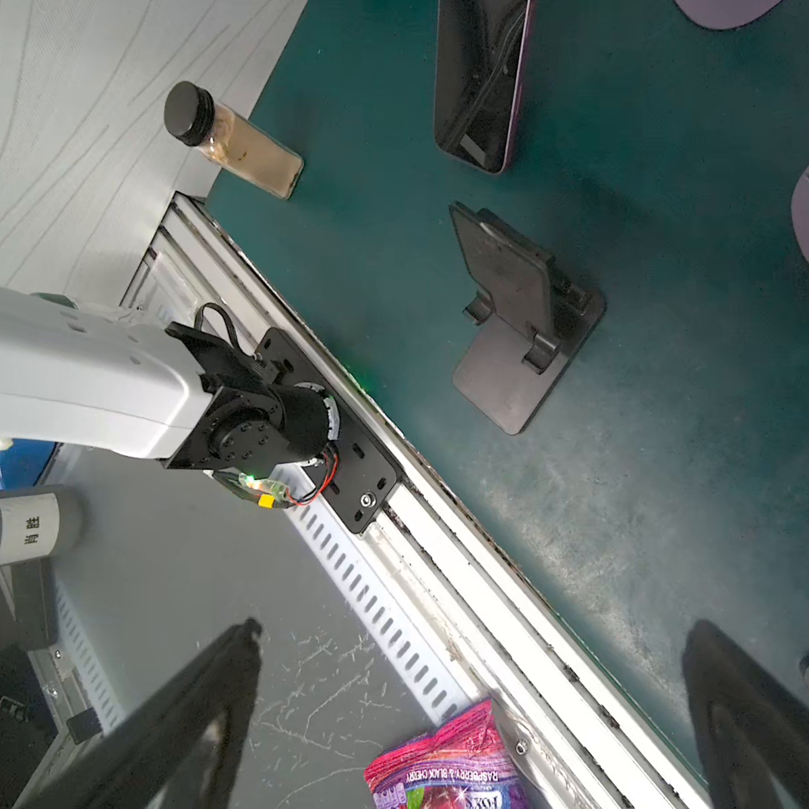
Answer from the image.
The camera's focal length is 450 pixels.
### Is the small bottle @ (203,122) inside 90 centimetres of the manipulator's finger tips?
Yep.

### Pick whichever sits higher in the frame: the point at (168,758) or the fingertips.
The fingertips.

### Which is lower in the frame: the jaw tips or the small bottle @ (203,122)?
The jaw tips.

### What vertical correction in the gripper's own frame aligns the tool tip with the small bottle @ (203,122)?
10.7 centimetres up.

